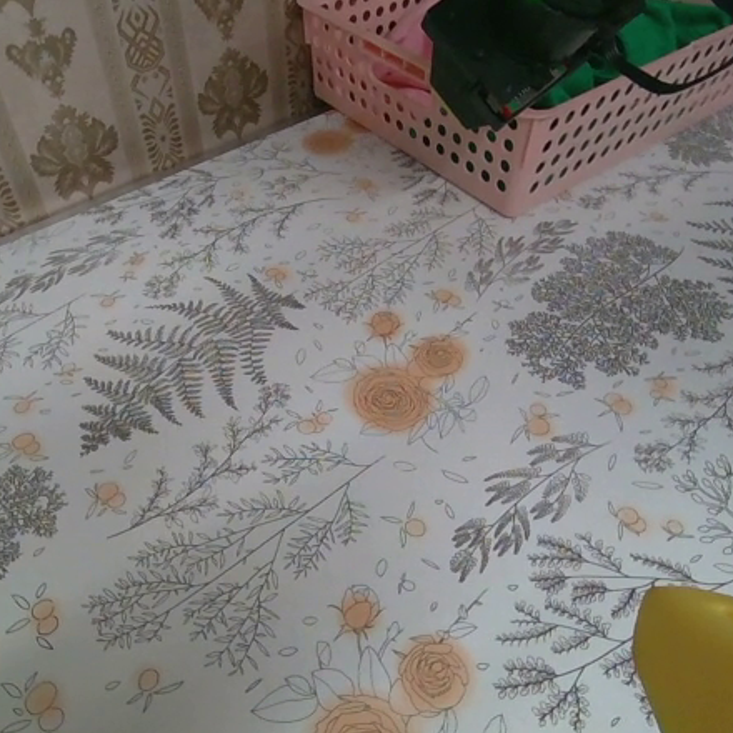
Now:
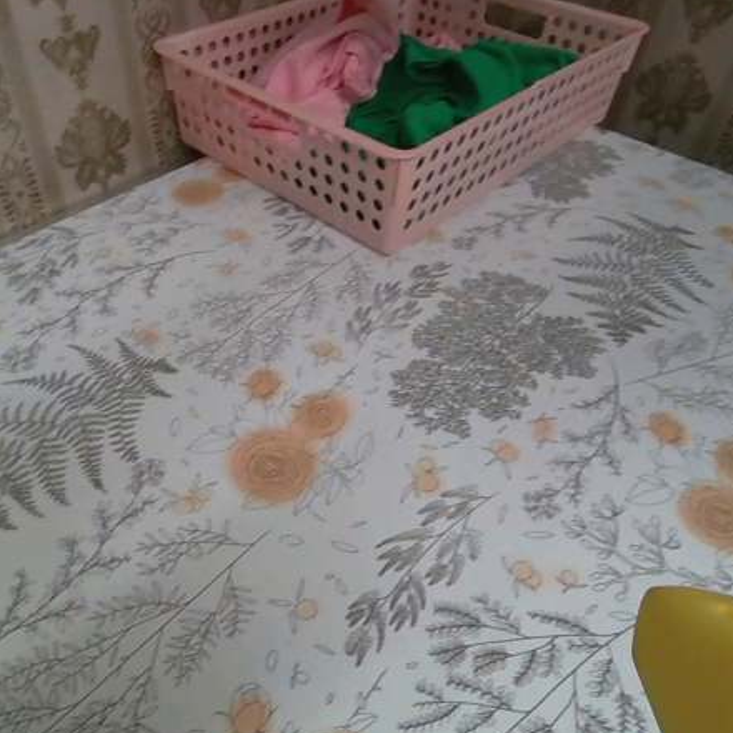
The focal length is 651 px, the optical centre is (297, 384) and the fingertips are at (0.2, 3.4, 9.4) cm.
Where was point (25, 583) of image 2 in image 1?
[165, 480]
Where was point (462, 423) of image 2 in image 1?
[577, 375]
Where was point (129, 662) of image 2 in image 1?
[253, 554]
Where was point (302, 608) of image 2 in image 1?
[411, 526]
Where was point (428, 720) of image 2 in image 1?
[525, 636]
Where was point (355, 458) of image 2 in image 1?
[469, 399]
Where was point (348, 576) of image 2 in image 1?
[457, 503]
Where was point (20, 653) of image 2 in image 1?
[160, 537]
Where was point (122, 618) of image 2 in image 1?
[248, 517]
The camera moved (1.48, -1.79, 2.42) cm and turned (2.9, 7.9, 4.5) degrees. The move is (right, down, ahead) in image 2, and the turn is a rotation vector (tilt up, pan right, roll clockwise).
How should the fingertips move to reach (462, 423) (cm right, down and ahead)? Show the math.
In image 1: (577, 375)
Lens distortion: small
Corrected for the turn = (577, 375) rotated by (-2.9, -7.9, -4.5) degrees = (476, 390)
Shift in y = 390 - 423 = -33 px
Pixels from centre = 390 - 384 = 6 px
Depth = (focal length * move down - pixels from centre * move ahead) / shift = (651 * (-1.79) - 6 * 2.42) / (-33) = (-1165.29 - 14.52) / (-33) = -1179.81 / (-33) = 35.8 cm
Right of the camera = (x - centre x) * depth / focal length = (462 - 297) * 35.8 / 651 = 9.1 cm
Down from the camera = (y - centre y) * depth / focal length = (423 - 384) * 35.8 / 651 = 2.1 cm
Offset = (right, down, depth) - fingertips = (9.1, 2.1, 35.8) - (0.2, 3.4, 9.4) = (8.9, -1.3, 26.4) cm
Between the fingers? no
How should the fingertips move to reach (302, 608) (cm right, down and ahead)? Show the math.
In image 1: (411, 526)
Lens distortion: small
Corrected for the turn = (411, 526) rotated by (-2.9, -7.9, -4.5) degrees = (333, 553)
Shift in y = 553 - 608 = -55 px
Pixels from centre = 553 - 384 = 169 px
Depth = (focal length * move down - pixels from centre * move ahead) / shift = (651 * (-1.79) - 169 * 2.42) / (-55) = (-1165.29 - 408.98) / (-55) = -1574.27 / (-55) = 28.6 cm
Right of the camera = (x - centre x) * depth / focal length = (302 - 297) * 28.6 / 651 = 0.2 cm
Down from the camera = (y - centre y) * depth / focal length = (608 - 384) * 28.6 / 651 = 9.8 cm
Offset = (right, down, depth) - fingertips = (0.2, 9.8, 28.6) - (0.2, 3.4, 9.4) = (0.0, 6.4, 19.2) cm
Between the fingers? no
